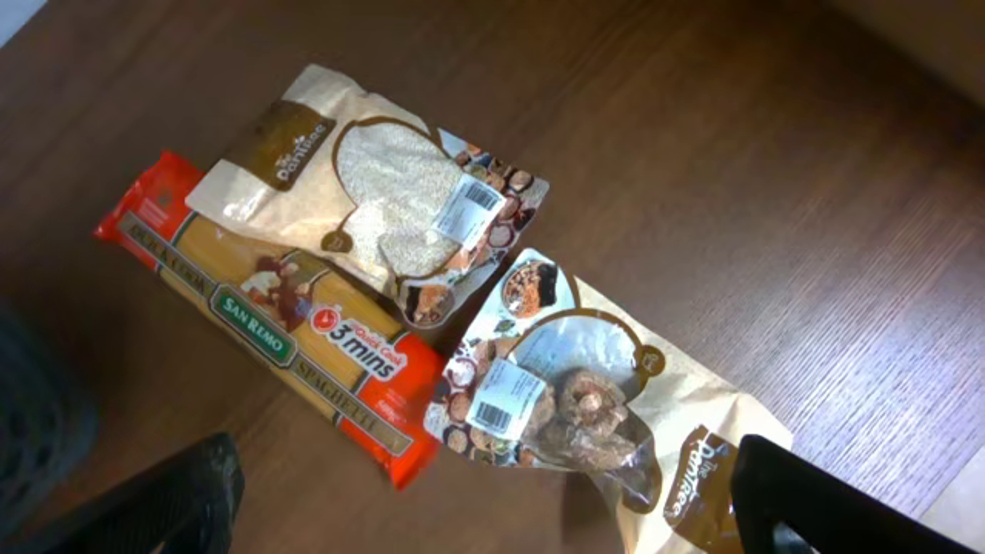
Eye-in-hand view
Q: Working up from the photo's lower edge, would the red spaghetti packet seen at (293, 333) be met sooner than the beige grain pouch seen at (377, 194)?
A: yes
Q: Is the gripper's horizontal pixel coordinate smaller or larger than the beige mushroom pouch seen at (570, 391)'s, when x is measured from the left edge of the camera image?
A: smaller
Q: After a horizontal flip of the picture, which one should I tell a viewer is the rightmost, the red spaghetti packet seen at (293, 333) or the beige mushroom pouch seen at (570, 391)?
A: the red spaghetti packet
Q: Which of the beige grain pouch seen at (377, 194) or the red spaghetti packet seen at (293, 333) sits with a smaller gap to the image's upper border?
A: the beige grain pouch
